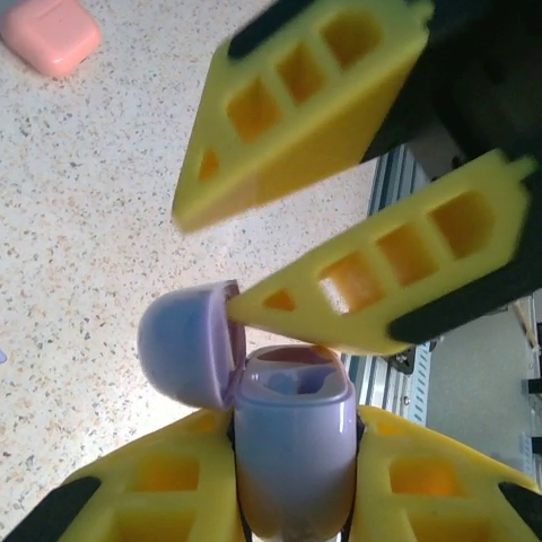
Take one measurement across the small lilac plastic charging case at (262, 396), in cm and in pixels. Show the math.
Real size ~ 4.4 cm
Edge pixels: (188, 289), (346, 518)
Size in the image = sqrt((346 - 188)**2 + (518 - 289)**2) = 278 px
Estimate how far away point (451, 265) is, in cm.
7.8
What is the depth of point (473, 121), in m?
0.113
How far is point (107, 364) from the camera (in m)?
0.268
